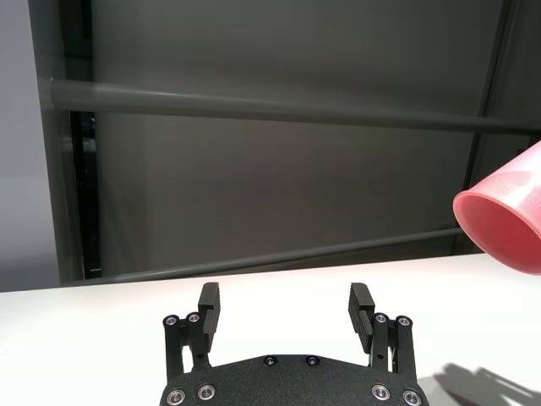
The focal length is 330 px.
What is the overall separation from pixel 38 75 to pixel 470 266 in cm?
67.2

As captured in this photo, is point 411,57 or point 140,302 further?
point 411,57

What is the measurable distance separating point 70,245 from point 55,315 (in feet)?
0.978

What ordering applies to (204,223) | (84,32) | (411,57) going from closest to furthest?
(84,32) → (204,223) → (411,57)

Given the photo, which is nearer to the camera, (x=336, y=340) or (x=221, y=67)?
(x=336, y=340)

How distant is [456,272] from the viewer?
512mm

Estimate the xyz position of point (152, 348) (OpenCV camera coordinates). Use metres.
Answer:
(-0.108, 0.137, 0.310)

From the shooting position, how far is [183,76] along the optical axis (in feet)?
2.558

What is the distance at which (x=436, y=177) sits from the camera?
1.262m

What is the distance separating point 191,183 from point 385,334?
2.519ft

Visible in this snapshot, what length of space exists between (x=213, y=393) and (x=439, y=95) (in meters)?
1.297

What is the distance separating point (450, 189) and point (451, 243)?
25.2 cm

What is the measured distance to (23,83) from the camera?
0.371 m

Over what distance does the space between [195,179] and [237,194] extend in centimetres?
12.7

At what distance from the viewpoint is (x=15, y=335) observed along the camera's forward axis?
12.30 inches

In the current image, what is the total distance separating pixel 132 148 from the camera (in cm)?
77.9

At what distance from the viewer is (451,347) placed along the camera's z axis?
0.340 m

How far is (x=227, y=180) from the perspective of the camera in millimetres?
893

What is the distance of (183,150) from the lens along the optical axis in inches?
32.34

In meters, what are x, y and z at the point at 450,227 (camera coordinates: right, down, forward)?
(0.776, 0.104, 1.393)

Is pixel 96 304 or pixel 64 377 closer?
pixel 64 377

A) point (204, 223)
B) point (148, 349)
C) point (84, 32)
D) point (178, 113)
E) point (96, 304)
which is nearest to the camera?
point (148, 349)

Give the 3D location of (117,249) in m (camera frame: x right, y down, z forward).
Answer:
(-0.382, 0.120, 0.836)
